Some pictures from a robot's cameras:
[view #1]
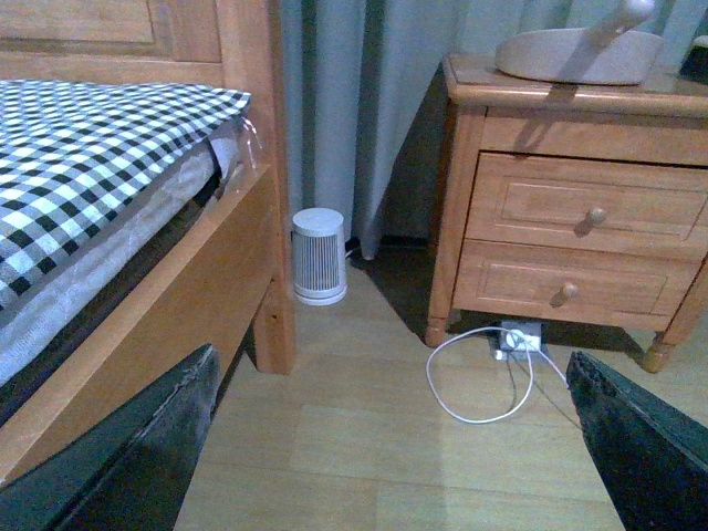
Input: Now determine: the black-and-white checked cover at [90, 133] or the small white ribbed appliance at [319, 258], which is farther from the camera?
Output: The small white ribbed appliance, I'd say.
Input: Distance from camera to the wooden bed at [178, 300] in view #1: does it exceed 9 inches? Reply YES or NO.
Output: YES
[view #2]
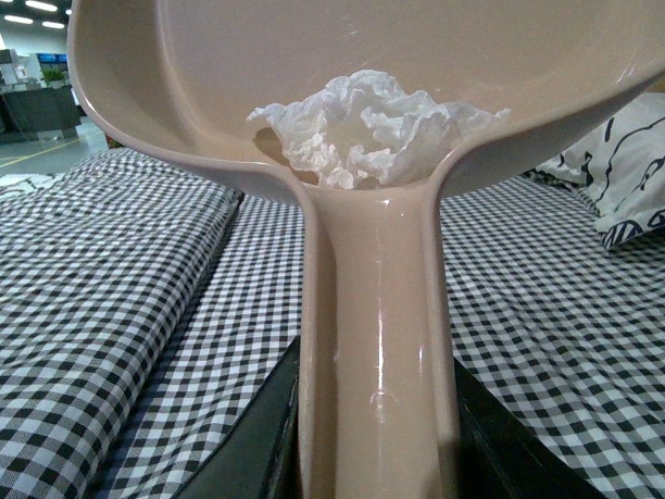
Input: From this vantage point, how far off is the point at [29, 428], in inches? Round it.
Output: The depth is 13 inches.
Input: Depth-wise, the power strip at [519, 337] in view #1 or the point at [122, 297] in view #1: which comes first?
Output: The point at [122, 297] in view #1 is closer to the camera.
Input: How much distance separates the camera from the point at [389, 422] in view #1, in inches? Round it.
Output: Its depth is about 30 inches.
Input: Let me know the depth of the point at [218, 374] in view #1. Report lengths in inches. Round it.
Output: Close to 4 inches.
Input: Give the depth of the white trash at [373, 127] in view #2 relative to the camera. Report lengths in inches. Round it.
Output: I'd say 6 inches.
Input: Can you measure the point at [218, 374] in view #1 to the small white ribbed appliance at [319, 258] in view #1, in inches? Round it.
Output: Approximately 34 inches.
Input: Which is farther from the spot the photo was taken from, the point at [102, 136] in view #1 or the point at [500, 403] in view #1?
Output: The point at [500, 403] in view #1 sits farther back.
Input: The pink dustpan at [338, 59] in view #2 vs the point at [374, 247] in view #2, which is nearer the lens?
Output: That would be the point at [374, 247] in view #2.
